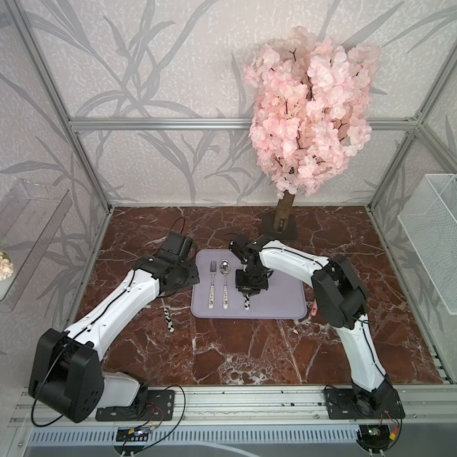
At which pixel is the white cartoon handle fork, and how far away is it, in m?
(213, 266), 1.029 m
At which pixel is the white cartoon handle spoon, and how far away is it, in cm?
(224, 265), 101.0 cm
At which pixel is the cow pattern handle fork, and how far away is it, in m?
(170, 328), 0.873 m
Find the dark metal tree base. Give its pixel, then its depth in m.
(268, 221), 1.192 m
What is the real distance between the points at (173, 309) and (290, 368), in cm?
40.5
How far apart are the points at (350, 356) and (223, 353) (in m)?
0.365
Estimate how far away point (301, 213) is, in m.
1.212
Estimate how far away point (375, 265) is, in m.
1.040
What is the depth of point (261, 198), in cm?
125.9
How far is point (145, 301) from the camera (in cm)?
54.9
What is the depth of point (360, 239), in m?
1.117
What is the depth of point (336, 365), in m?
0.824
